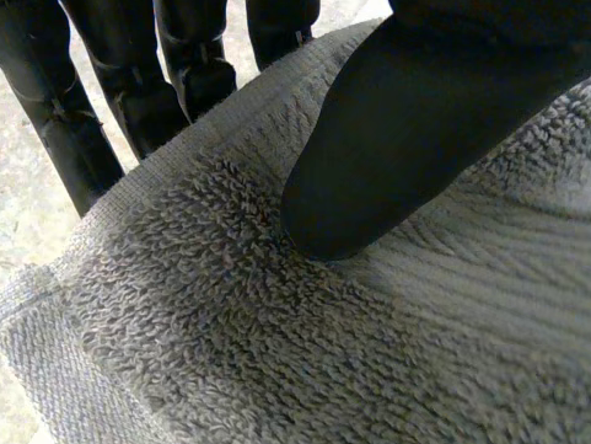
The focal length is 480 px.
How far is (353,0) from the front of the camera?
0.68 m

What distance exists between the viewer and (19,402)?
1.578 ft

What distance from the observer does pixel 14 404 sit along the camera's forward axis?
479 millimetres

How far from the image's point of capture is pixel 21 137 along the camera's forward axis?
485 mm

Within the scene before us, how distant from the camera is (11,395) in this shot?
0.48 m

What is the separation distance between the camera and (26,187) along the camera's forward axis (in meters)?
0.49

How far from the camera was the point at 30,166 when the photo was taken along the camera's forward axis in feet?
1.60
